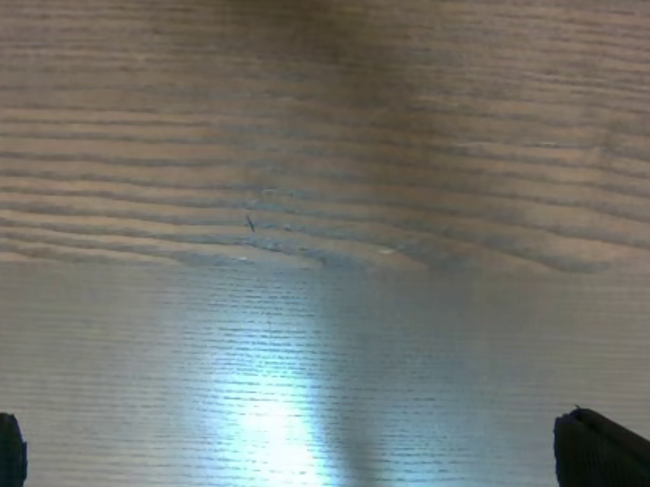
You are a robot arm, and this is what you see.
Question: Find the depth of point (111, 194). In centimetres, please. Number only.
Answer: 27.2

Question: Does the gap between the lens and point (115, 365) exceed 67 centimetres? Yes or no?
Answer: no

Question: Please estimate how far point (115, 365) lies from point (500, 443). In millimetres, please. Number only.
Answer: 236

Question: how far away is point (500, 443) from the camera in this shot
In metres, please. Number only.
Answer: 0.312

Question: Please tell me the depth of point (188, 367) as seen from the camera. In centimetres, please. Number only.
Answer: 29.0

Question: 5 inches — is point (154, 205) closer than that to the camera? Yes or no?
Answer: no

